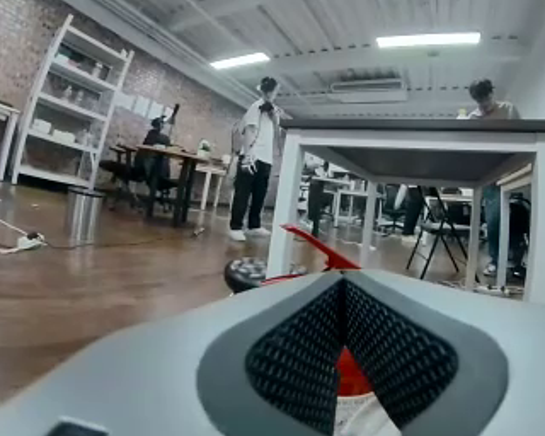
Q1. Can you tell how far the white table at (414, 135) is from the camera? I need it in m.
A1. 0.56 metres

Q2. At what distance from the camera does the spot at pixel (113, 133) appear? I need it in m.
A2. 3.61 metres

Q3. Determine whether the spot at pixel (230, 9) is located at a distance greater than 1 metre from the camera.
A3. yes

Q4. Quick one: depth of the spot at pixel (249, 235)? I need it in m.
A4. 2.98 metres

